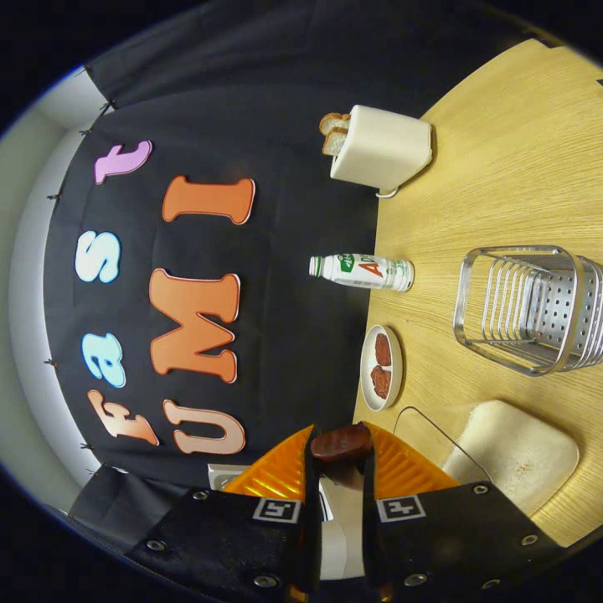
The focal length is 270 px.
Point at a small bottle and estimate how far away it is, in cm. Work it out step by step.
Position in the image: (364, 270)
Endpoints: (310, 264), (413, 277)
Size in pixels = √((413 - 310)² + (277 - 264)²) = 104 px
Real size ≈ 19.6 cm
Distance from the camera = focal length × real size / size in pixels = 270 × 19.6 / 104 = 50.9 cm
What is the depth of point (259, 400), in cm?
86.0
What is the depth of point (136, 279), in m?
0.738
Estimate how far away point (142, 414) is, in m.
0.817
